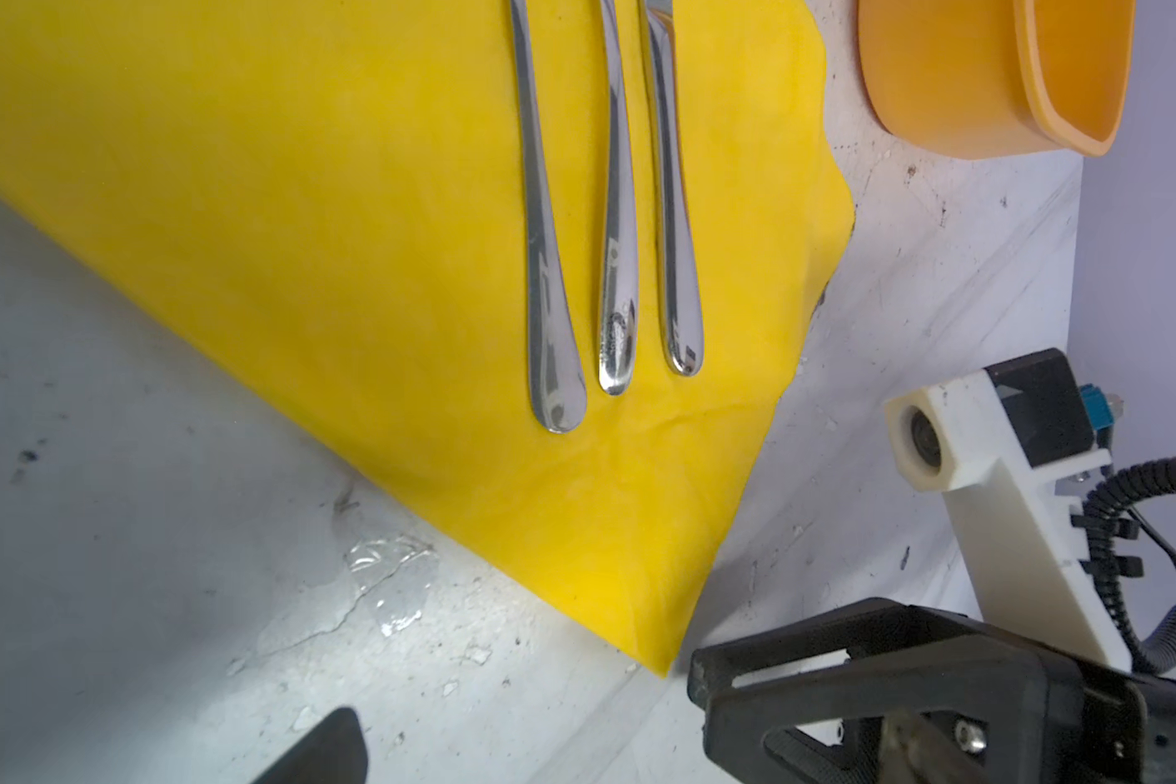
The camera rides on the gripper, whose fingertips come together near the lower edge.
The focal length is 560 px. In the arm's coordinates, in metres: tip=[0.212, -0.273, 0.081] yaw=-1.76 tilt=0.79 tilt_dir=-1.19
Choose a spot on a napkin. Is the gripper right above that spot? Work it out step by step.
Napkin: pixel (279, 190)
Going straight down, the gripper lands at: (457, 623)
Error right in the picture ≈ -0.037 m
Error up in the picture ≈ 0.092 m
Picture right, in the arm's axes = (cos(yaw), sin(yaw)) = (cos(-1.76), sin(-1.76)) = (-0.188, -0.982)
Picture up, in the arm's axes = (-sin(yaw), cos(yaw)) = (0.982, -0.188)
Move = error right × picture right + error up × picture up = -0.037 × (-0.188, -0.982) + 0.092 × (0.982, -0.188) = (0.097, 0.019) m
Target = tip + move = (0.212, -0.273) + (0.097, 0.019) = (0.309, -0.254) m
Distance to move = √(0.097² + 0.019²) = 0.099 m
Lined up (within 0.02 m)? 0.099 ≥ 0.02, so no
